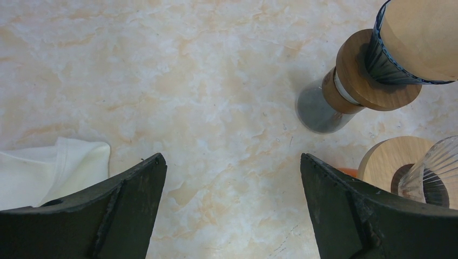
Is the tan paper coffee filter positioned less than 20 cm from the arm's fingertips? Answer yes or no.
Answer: yes
